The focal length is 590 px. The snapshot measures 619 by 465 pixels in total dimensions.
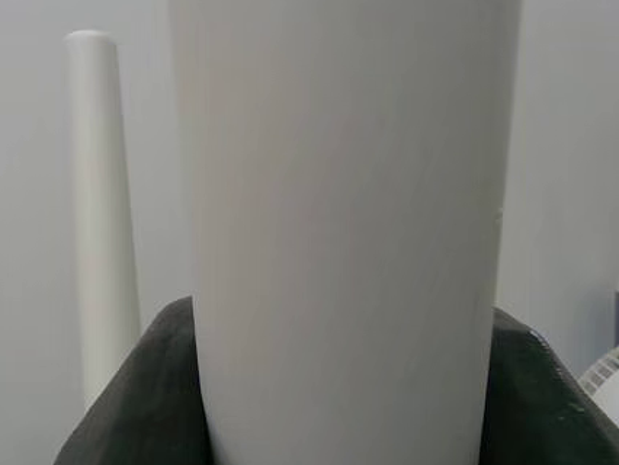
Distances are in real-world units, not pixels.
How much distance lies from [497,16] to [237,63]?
0.081 ft

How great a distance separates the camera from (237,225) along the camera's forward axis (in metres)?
0.058

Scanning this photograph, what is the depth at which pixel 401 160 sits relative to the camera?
0.055 metres

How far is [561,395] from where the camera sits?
62mm

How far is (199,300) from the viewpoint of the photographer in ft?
0.207

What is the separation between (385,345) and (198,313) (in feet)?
0.068

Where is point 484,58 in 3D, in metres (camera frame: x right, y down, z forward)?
(0.016, -0.016, 0.058)

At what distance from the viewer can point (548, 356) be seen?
0.226 ft

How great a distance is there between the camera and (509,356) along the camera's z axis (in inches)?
2.65

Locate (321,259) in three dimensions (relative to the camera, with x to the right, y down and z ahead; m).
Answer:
(0.001, 0.003, 0.056)

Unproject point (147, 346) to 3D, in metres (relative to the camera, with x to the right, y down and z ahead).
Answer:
(-0.019, 0.013, 0.068)

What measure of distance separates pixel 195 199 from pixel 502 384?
3.8 cm

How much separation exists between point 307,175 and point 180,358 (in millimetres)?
26

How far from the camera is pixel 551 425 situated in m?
0.058

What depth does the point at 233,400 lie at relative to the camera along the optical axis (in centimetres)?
6.0

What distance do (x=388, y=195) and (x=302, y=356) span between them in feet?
0.056

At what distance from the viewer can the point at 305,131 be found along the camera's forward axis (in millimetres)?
55
